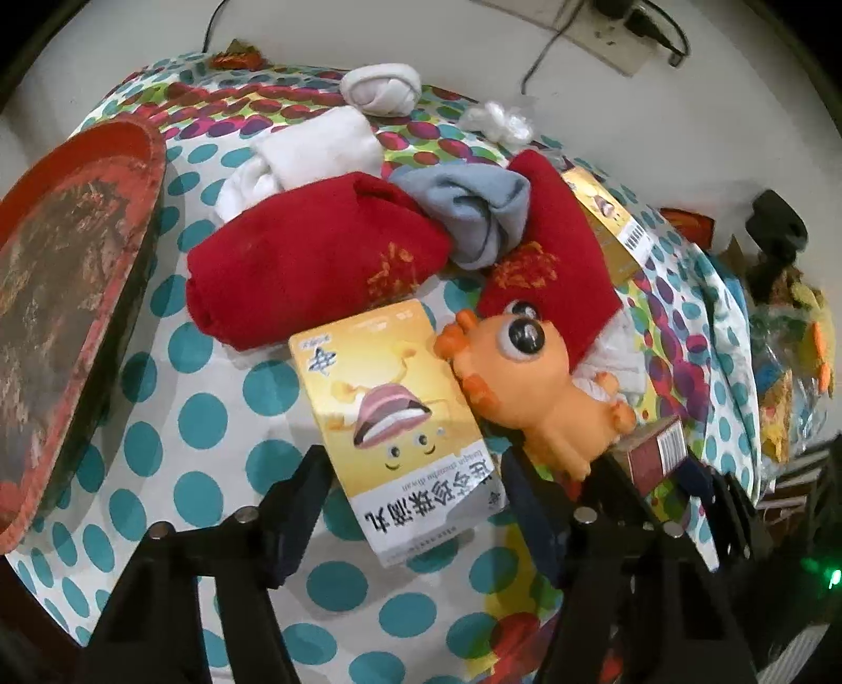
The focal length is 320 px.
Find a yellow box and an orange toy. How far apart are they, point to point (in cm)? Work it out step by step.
Yellow box: at (404, 445), depth ≈ 10.1 cm
Orange toy: at (510, 362), depth ≈ 10.2 cm
Difference across the image ≈ 4.3 cm
Depth difference = 10.2 − 10.1 = 0.1 cm
Straight-line distance = √(difference across the image² + depth difference²) = √(4.3² + 0.1²) = 4.3 cm
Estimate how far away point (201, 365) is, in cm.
11.9
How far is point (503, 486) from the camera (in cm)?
10.5
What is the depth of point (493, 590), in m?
0.12
